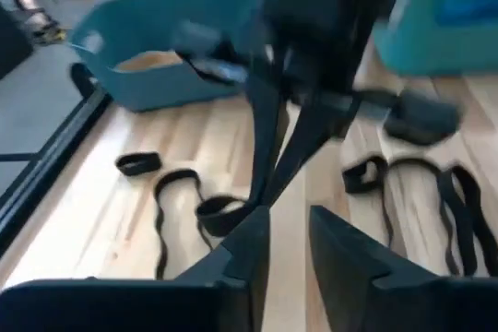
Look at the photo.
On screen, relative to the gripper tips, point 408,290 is lower.
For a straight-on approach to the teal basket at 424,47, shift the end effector 0.19 m right and 0.07 m up.
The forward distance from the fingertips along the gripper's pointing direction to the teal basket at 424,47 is 0.32 m.
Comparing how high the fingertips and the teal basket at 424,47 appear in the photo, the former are lower.
